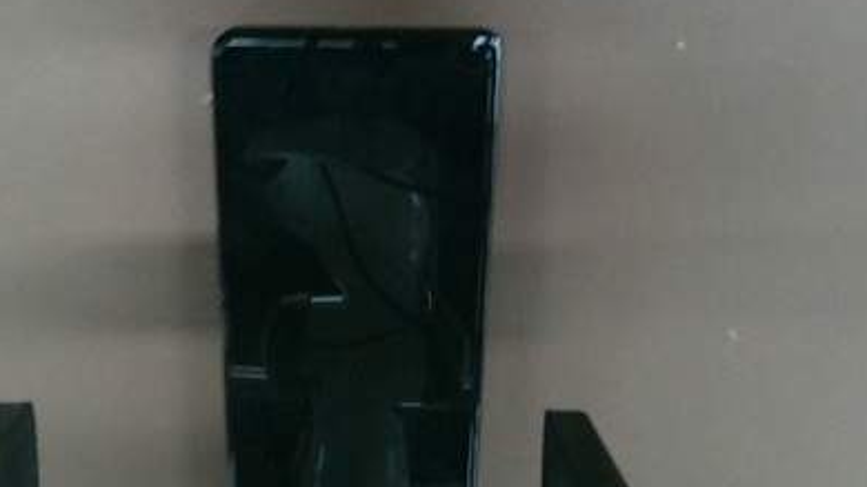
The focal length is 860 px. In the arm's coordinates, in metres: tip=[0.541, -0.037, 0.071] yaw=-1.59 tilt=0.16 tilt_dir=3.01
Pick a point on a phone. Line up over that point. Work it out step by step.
Phone: at (354, 272)
Going straight down, the gripper lands at: (314, 283)
Gap right in the image ≈ 0.011 m
Gap up in the image ≈ 0.003 m
Image right, in the arm's axes = (cos(yaw), sin(yaw)) = (cos(-1.59), sin(-1.59)) = (-0.019, -1.000)
Image up, in the arm's axes = (-sin(yaw), cos(yaw)) = (1.000, -0.019)
Move = gap right × image right + gap up × image up = 0.011 × (-0.019, -1.000) + 0.003 × (1.000, -0.019) = (0.003, -0.011) m
Goal = tip + move = (0.541, -0.037) + (0.003, -0.011) = (0.544, -0.048) m
Distance to move = √(0.003² + (-0.011)²) = 0.011 m
Lined up before moving (within 0.02 m)? 0.011 < 0.02, so yes
